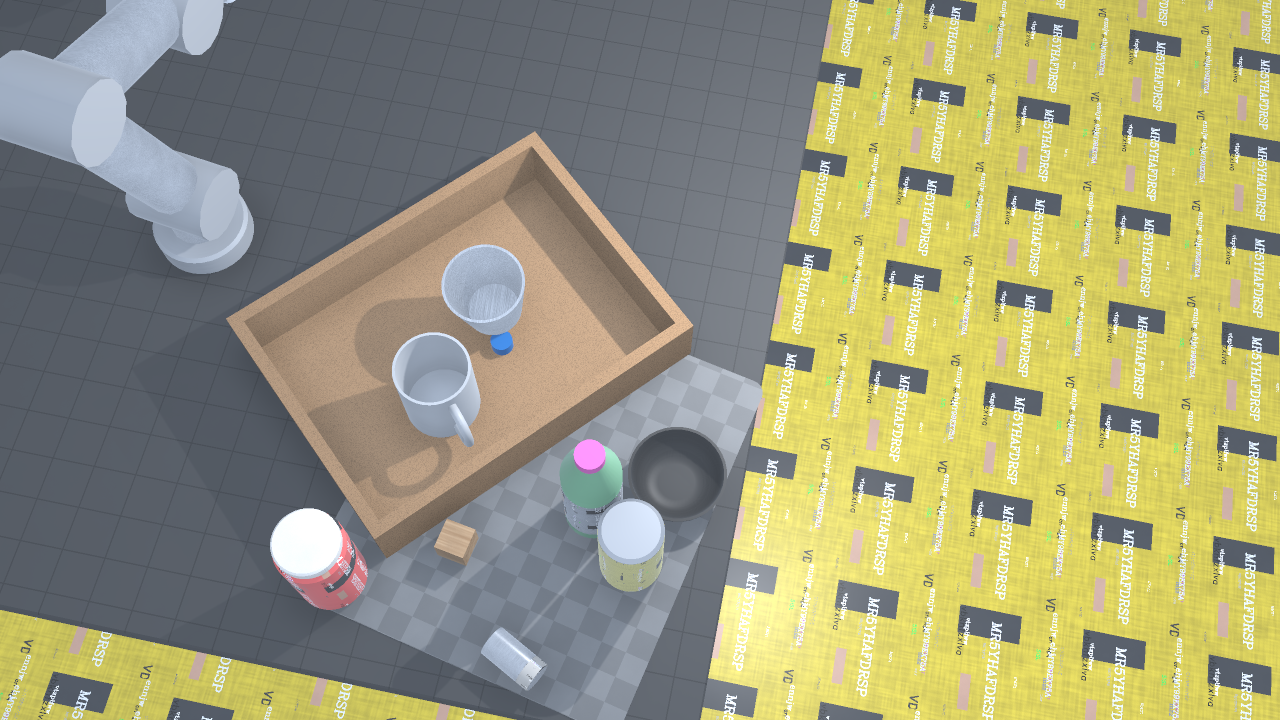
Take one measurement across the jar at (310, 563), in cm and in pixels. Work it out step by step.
Actual size ≈ 6.9 cm
Edges: (288, 581), (348, 536)
Apparent size = √((348 − 288)² + (581 − 536)²) = 75 px
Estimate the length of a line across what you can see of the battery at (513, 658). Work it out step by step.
Actual size ≈ 6.4 cm
Edges: (489, 638), (538, 679)
Apparent size = √((538 − 489)² + (679 − 638)²) = 64 px
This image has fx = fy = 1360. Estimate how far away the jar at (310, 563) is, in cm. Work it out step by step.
Distance from the camera = focal length × actual size ÷ apparent size = 1360 × 6.9 ÷ 75 = 125.1 cm
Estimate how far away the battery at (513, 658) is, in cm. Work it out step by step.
Distance from the camera = focal length × actual size ÷ apparent size = 1360 × 6.4 ÷ 64 = 136.0 cm
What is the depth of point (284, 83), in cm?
165.6
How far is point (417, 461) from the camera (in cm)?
146.4
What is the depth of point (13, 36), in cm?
168.0
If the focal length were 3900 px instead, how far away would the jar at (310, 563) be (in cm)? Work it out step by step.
Distance from the camera = focal length × actual size ÷ apparent size = 3900 × 6.9 ÷ 75 = 358.8 cm
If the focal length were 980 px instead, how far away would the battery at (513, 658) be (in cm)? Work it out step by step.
Distance from the camera = focal length × actual size ÷ apparent size = 980 × 6.4 ÷ 64 = 98.0 cm
